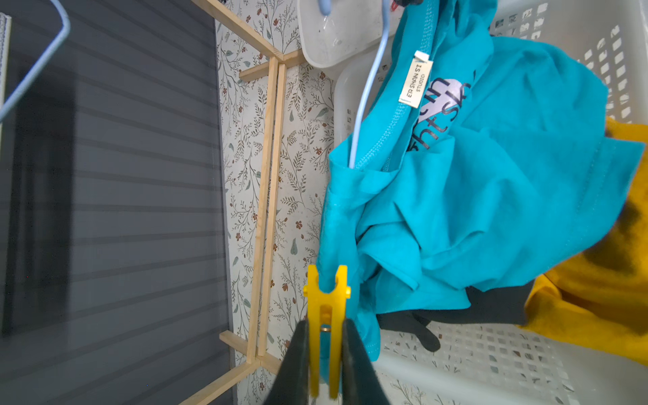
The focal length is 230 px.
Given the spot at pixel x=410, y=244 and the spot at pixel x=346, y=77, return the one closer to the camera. spot at pixel x=410, y=244
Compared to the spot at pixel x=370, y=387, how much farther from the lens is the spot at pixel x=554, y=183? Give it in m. 0.087
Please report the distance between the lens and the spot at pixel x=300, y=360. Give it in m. 0.071
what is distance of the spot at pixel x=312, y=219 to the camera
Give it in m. 0.442
